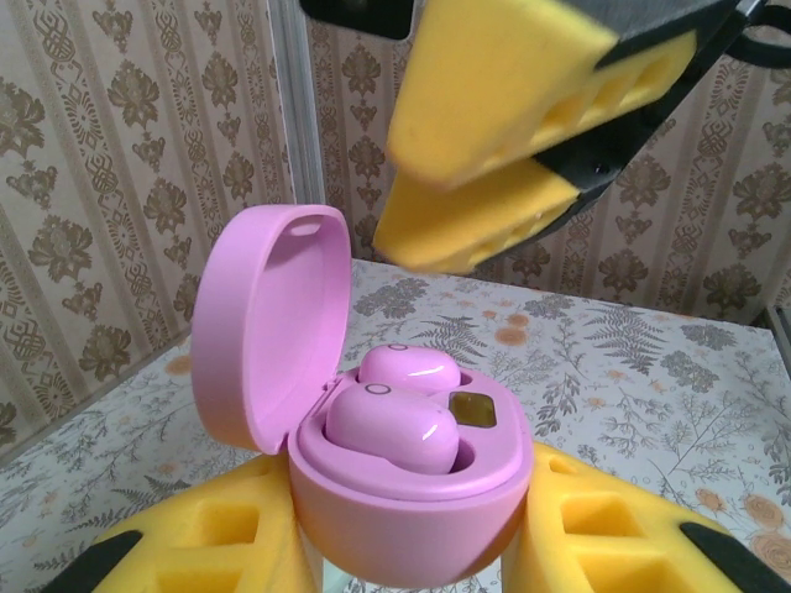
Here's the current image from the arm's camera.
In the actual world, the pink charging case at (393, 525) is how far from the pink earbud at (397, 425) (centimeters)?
1.3
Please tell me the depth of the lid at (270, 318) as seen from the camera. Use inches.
3.4
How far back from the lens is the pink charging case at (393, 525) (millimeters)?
61
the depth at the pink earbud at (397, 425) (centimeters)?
6.9
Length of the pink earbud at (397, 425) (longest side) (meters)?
0.020
